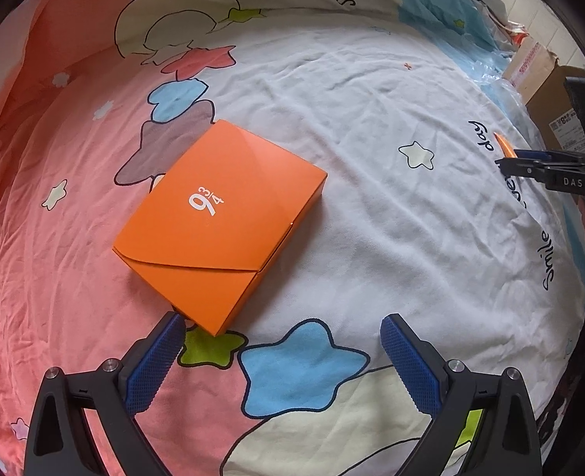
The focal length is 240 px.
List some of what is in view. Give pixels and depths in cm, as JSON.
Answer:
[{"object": "bed", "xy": [369, 143], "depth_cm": 16.3}, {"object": "box", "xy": [221, 221], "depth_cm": 11.2}]

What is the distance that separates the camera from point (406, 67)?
21.3 centimetres

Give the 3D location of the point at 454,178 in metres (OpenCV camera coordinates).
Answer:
(0.133, -0.050, 0.160)

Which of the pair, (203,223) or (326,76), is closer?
(203,223)

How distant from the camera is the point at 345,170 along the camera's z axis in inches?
5.96

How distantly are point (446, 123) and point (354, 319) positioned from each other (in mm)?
207

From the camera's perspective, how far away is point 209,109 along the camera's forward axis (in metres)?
0.166

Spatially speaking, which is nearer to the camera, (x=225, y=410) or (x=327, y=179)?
(x=225, y=410)

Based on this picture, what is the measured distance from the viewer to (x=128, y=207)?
5.34 inches

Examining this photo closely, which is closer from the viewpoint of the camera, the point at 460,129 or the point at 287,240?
the point at 287,240

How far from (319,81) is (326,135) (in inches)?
2.83

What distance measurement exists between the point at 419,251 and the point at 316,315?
0.249 feet

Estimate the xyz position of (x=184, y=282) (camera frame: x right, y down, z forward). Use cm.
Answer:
(-5.0, 2.0, 10.2)

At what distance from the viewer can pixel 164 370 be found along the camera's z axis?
79 mm

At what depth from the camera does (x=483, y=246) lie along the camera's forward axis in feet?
0.465

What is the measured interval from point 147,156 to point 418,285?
0.677 feet

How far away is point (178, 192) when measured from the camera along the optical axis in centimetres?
11.5

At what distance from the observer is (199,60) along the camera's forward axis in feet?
0.631
